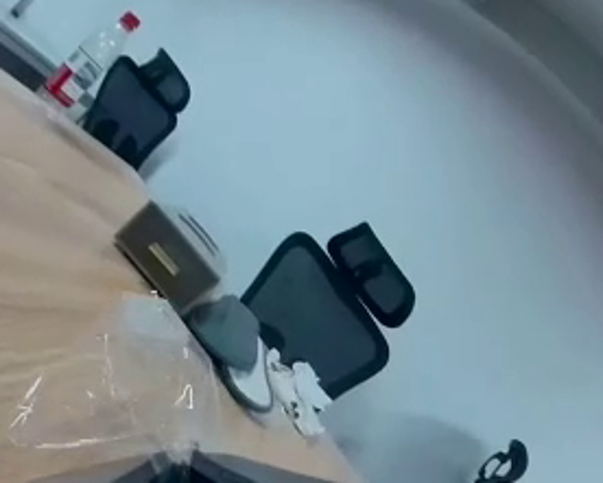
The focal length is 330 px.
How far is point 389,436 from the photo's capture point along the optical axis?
4.500ft

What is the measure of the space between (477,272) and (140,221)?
155.2cm

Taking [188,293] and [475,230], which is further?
[475,230]

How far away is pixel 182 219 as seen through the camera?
412 millimetres

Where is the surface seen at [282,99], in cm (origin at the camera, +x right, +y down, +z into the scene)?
(-6.7, -75.7, 178.3)

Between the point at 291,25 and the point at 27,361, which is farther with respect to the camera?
the point at 291,25

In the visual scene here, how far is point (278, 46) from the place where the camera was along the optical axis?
186.4 centimetres

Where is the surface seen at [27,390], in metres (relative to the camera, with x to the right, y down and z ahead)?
(-0.118, 0.066, 0.102)

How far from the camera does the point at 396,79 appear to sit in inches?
70.13

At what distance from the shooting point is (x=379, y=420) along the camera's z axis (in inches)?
54.71

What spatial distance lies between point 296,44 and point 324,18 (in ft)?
0.858

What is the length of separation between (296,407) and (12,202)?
1.557 feet

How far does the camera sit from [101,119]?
1208 mm

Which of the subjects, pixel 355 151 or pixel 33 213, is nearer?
pixel 33 213

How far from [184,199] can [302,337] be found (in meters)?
1.045

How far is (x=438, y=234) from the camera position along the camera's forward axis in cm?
158.5

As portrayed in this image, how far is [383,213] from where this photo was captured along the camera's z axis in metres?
1.619
